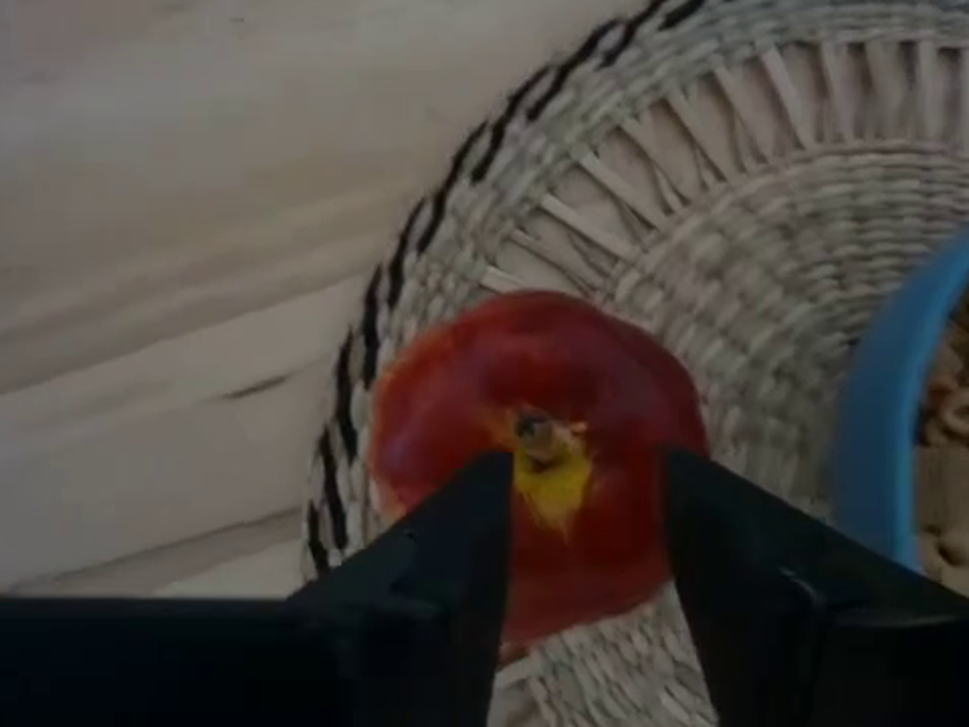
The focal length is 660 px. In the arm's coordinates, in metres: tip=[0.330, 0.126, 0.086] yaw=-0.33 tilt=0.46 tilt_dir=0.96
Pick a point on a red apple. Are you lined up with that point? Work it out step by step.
Red apple: pixel (535, 455)
Where the gripper would land: (593, 481)
Error right in the image: about -0.010 m
Error up in the image: about 0.004 m
Image right, in the arm's axes = (cos(yaw), sin(yaw)) = (cos(-0.33), sin(-0.33)) = (0.946, -0.324)
Image up, in the arm's axes = (-sin(yaw), cos(yaw)) = (0.324, 0.946)
Move = error right * image right + error up * image up = -0.010 * (0.946, -0.324) + 0.004 * (0.324, 0.946) = (-0.008, 0.007) m
Goal = tip + move = (0.330, 0.126) + (-0.008, 0.007) = (0.322, 0.133) m
Distance to move = sqrt((-0.008)^2 + 0.007^2) = 0.011 m
Lined up (within 0.02 m)? 0.011 < 0.02, so yes
